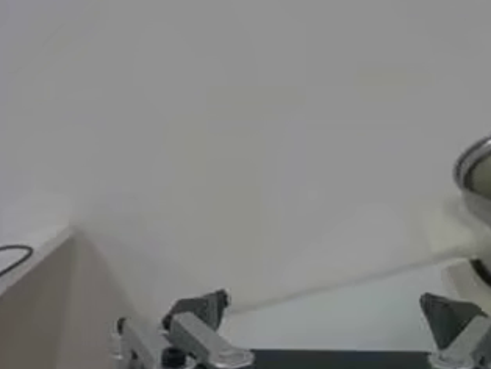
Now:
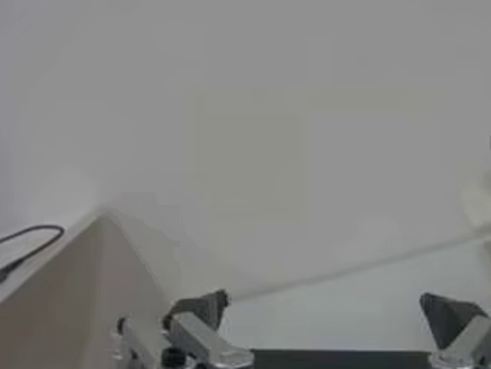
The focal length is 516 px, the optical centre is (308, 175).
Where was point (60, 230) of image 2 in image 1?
[29, 250]
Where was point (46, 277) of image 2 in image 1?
[15, 296]
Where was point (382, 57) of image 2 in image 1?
[354, 80]
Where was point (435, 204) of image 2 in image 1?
[406, 224]
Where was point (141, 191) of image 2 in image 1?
[114, 210]
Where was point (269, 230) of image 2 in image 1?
[243, 250]
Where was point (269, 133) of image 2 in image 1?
[243, 154]
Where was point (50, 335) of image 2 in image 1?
[19, 355]
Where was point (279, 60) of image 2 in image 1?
[253, 81]
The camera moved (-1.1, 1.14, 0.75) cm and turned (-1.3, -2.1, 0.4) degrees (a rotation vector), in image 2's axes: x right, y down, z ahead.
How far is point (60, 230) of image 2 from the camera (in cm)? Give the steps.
Match in image 1: (29, 250)
Lens distortion: small
Without the rotation = (29, 250) rotated by (1.3, 2.1, -0.4) degrees = (54, 239)
Parallax in y = 239 − 230 = 9 px, too small to triangulate
Estimated depth ≈ 61.7 cm
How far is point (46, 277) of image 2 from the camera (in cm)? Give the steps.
Match in image 1: (15, 296)
Lens distortion: small
Without the rotation = (15, 296) rotated by (1.3, 2.1, -0.4) degrees = (42, 283)
Parallax in y = 283 − 277 = 6 px, too small to triangulate
Estimated depth ≈ 79.3 cm
